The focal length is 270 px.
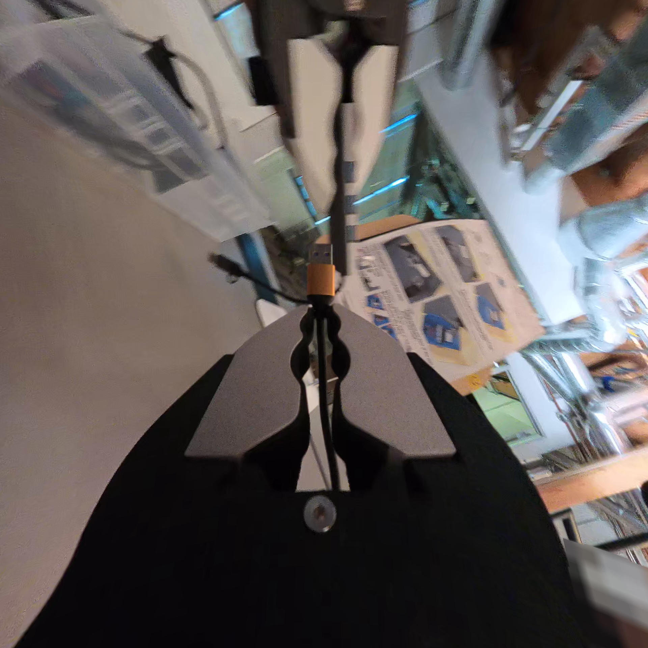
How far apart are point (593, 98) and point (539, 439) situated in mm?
3614

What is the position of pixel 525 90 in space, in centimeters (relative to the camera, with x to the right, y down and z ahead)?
(199.0, -229.6, 267.9)

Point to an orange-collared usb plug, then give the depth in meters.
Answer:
(320,271), 0.144 meters

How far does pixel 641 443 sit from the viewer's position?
2.703 meters

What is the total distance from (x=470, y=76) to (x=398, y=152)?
1982 mm

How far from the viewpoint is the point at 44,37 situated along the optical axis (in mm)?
167

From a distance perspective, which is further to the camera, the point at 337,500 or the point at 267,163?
the point at 267,163

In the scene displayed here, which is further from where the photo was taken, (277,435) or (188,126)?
(188,126)

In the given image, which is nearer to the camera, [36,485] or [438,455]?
[438,455]

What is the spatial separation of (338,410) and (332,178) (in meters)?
0.165

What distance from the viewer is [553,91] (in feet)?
6.816

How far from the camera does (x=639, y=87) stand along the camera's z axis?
1.477m

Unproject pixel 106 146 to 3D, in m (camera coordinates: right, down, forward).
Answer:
(-0.194, -0.158, 0.243)

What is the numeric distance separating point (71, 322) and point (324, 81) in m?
0.206

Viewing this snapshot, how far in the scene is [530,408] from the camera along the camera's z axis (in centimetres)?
357.6

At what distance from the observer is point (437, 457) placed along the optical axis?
64 millimetres

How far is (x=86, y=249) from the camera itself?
0.203 metres

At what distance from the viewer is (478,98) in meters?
2.758
